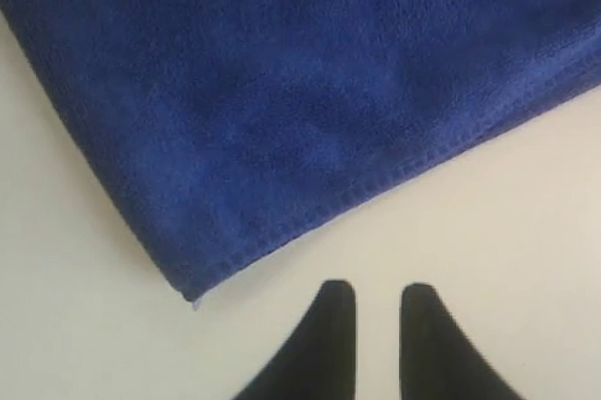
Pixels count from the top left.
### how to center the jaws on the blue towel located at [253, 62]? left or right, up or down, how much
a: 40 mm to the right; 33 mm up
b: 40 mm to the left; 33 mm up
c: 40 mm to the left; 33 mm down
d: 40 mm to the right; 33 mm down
b

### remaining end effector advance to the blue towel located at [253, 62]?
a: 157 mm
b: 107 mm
b

